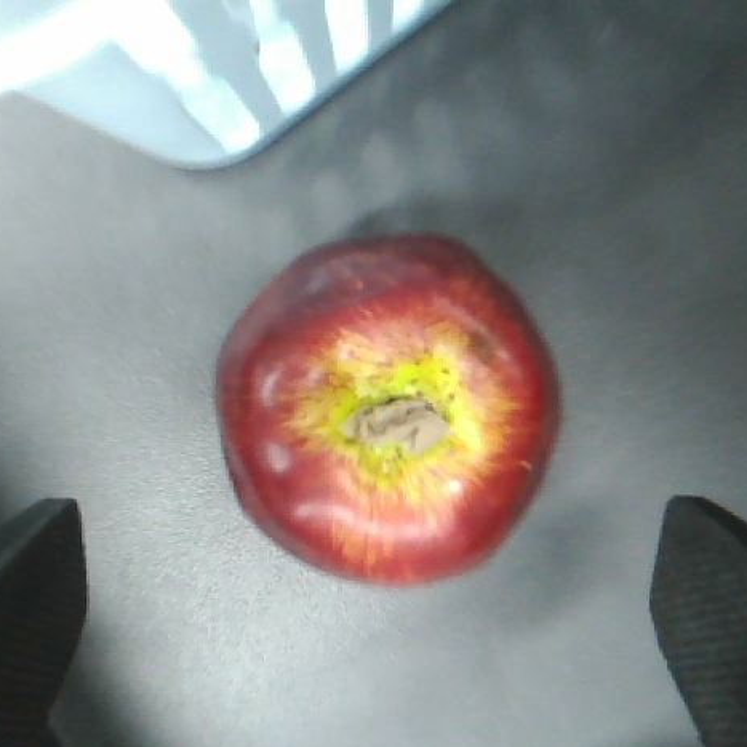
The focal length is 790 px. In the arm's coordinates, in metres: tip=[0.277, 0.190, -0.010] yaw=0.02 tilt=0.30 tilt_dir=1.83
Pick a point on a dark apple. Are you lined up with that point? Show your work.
Dark apple: at (389, 383)
Going straight down, the gripper lands at: (378, 535)
Gap right in the picture ≈ 0.001 m
Gap up in the picture ≈ 0.026 m
Picture right, in the arm's axes = (cos(yaw), sin(yaw)) = (cos(0.02), sin(0.02)) = (1.000, 0.020)
Picture up, in the arm's axes = (-sin(yaw), cos(yaw)) = (-0.020, 1.000)
Move = gap right · picture right + gap up · picture up = 0.001 · (1.000, 0.020) + 0.026 · (-0.020, 1.000) = (0.000, 0.026) m
Goal = tip + move = (0.277, 0.190) + (0.000, 0.026) = (0.277, 0.216) m
Length of the move = √(0.000² + 0.026²) = 0.026 m
Lined up (within 0.02 m)? 0.026 ≥ 0.02, so no
